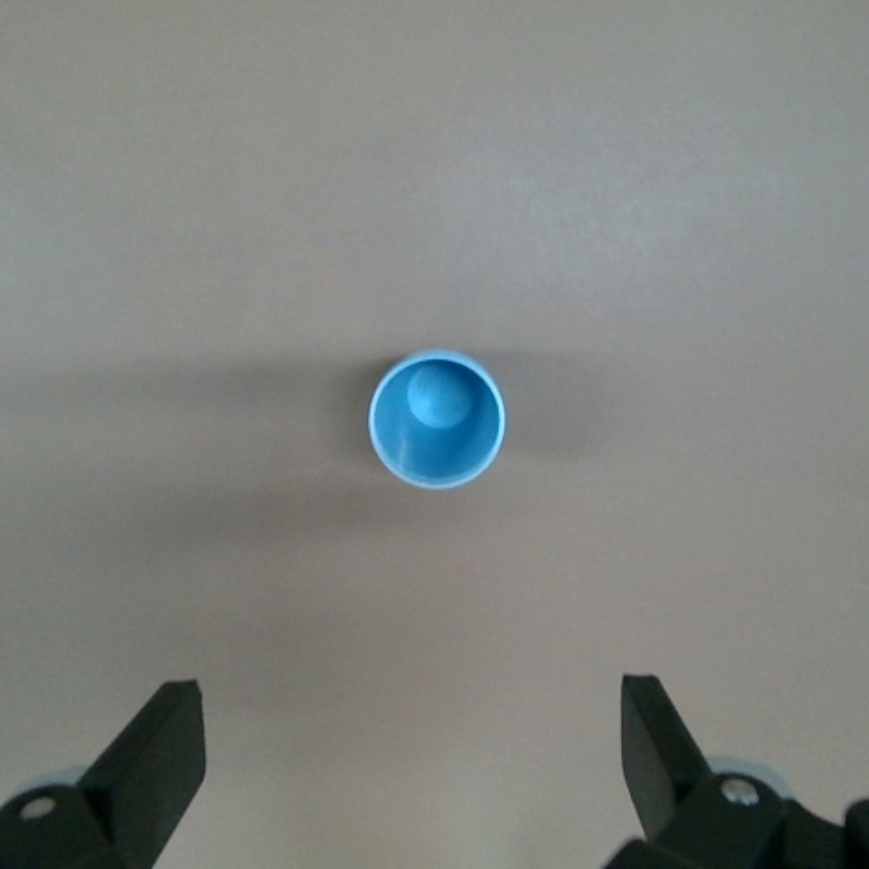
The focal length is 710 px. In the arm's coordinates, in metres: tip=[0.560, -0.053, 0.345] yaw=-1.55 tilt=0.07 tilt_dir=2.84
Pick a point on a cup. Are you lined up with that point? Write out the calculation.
Cup: at (437, 409)
Spot straight below the gripper: (450, 426)
Error right in the image ≈ -0.009 m
Error up in the image ≈ 0.012 m
Image right, in the arm's axes = (cos(yaw), sin(yaw)) = (cos(-1.55), sin(-1.55)) = (0.021, -1.000)
Image up, in the arm's axes = (-sin(yaw), cos(yaw)) = (1.000, 0.021)
Move = error right × image right + error up × image up = -0.009 × (0.021, -1.000) + 0.012 × (1.000, 0.021) = (0.012, 0.009) m
Target = tip + move = (0.560, -0.053) + (0.012, 0.009) = (0.572, -0.044) m
Distance to move = √(0.012² + 0.009²) = 0.015 m
Lined up (within 0.02 m)? 0.015 < 0.02, so yes
